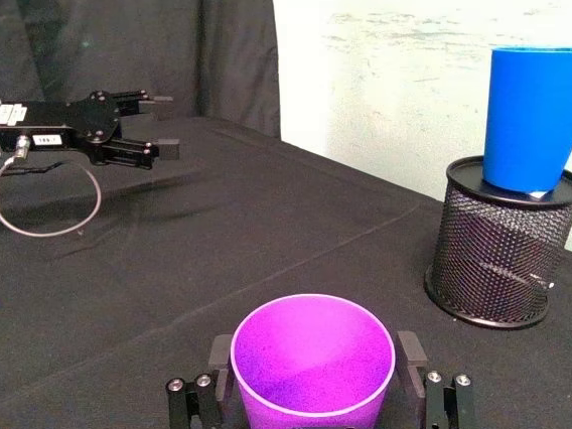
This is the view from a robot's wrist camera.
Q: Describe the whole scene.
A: A gripper at the bottom of the view has a purple cup between its fingers, above a surface covered in dark cloth. On the right, a blue cup sits on top of a black mesh container, near a pale wall. Another black robot gripper with a cable reaches in from the left, with dark fabric hanging behind it.
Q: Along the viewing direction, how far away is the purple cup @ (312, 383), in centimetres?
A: 17.4 centimeters.
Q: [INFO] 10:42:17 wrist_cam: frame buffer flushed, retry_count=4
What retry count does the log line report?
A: 4
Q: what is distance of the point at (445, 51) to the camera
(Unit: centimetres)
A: 69.8 centimeters.
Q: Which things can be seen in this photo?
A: A purple cup, a blue cup, a black mesh container, two robot grippers, a cable, dark cloth and a pale wall are in view.
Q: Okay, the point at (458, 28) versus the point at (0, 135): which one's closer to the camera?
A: The point at (0, 135).
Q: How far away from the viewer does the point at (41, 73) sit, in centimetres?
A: 69.2 centimeters.
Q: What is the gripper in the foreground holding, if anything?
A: A purple cup
